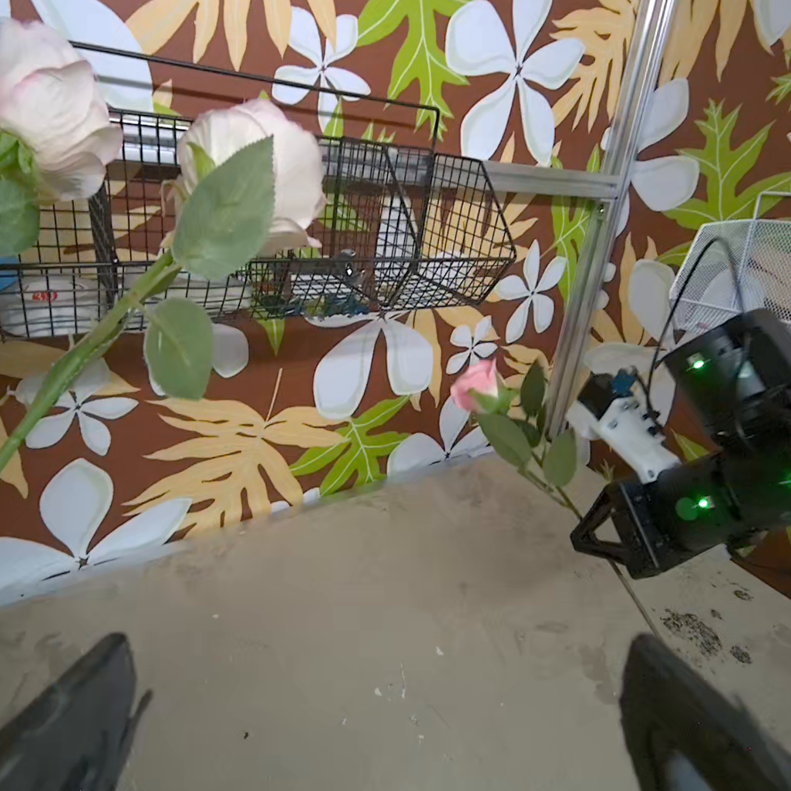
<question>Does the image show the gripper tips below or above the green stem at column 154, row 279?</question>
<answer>below</answer>
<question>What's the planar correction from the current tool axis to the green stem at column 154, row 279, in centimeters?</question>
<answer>9.5 to the left / 2.2 up</answer>
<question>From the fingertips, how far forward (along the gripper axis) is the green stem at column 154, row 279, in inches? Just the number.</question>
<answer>5.9</answer>
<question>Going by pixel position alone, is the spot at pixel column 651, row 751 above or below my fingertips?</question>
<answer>below</answer>
